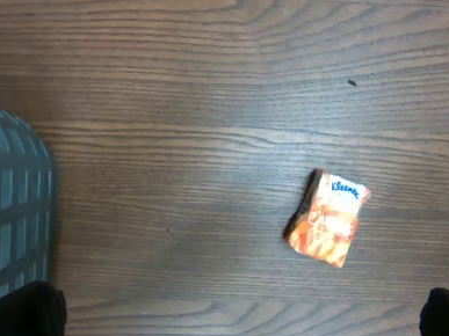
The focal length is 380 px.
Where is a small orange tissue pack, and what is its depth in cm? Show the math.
Position in the image: (325, 224)
Opposite edges: (313, 256), (342, 178)
Apparent size = √((342 − 313)² + (256 − 178)²) = 83 px
Physical size ≈ 7.3 cm
Distance from the camera = focal length × physical size ÷ apparent size = 380 × 7.3 ÷ 83 = 33.4 cm
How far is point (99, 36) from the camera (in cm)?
34.4
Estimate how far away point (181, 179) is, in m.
0.349
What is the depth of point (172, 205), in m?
0.349
